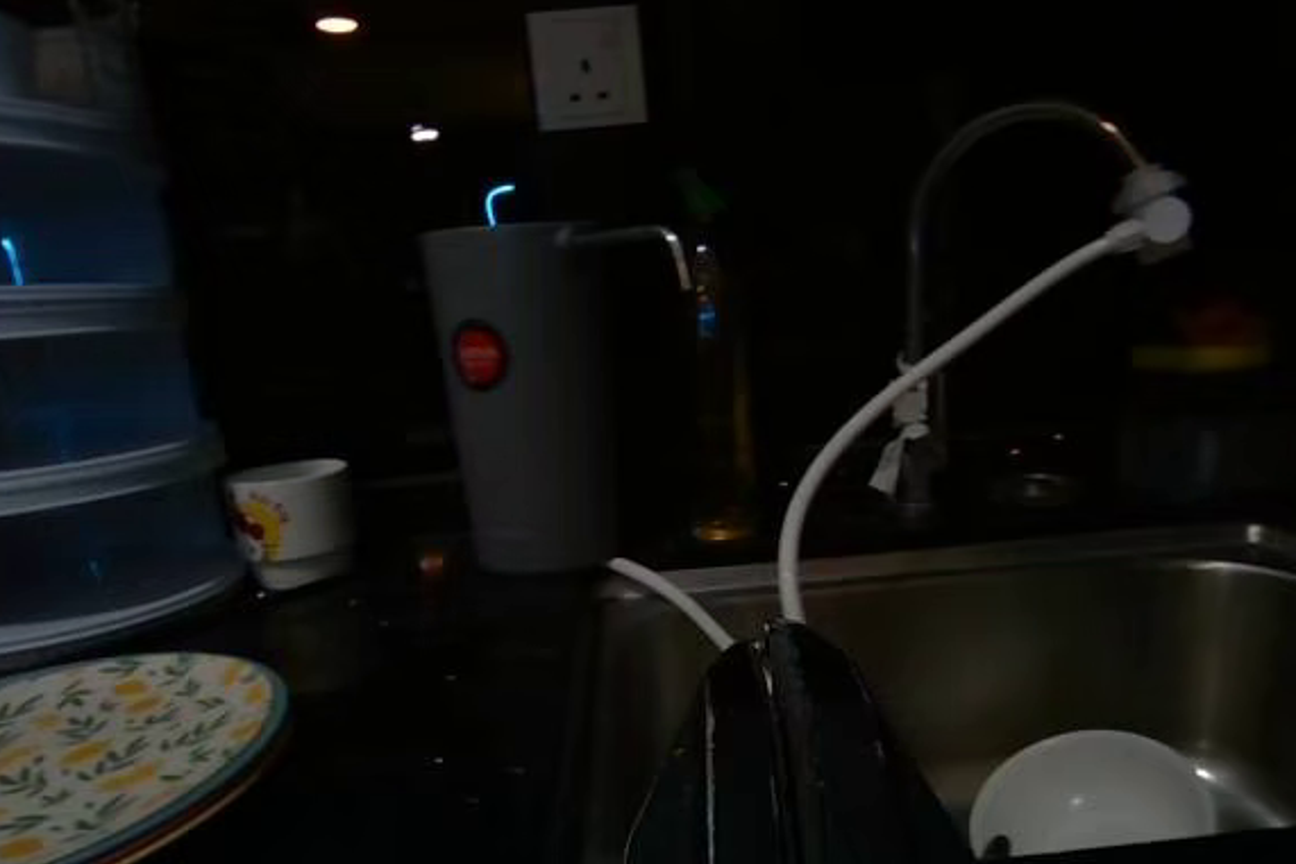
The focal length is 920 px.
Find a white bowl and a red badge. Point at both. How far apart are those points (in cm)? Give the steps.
White bowl: pixel (1092, 788), depth ~ 62.0 cm
Red badge: pixel (482, 359), depth ~ 60.1 cm
Offset across the image ~ 50.0 cm
Depth offset = 62.0 - 60.1 = 1.9 cm
Straight-line distance = sqrt(offset across the image**2 + depth offset**2) = sqrt(50.0**2 + 1.9**2) = 50.0 cm
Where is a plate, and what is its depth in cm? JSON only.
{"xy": [94, 754], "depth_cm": 38.7}
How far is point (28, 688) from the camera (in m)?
0.448
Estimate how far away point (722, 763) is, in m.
0.080
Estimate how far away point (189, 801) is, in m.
0.332
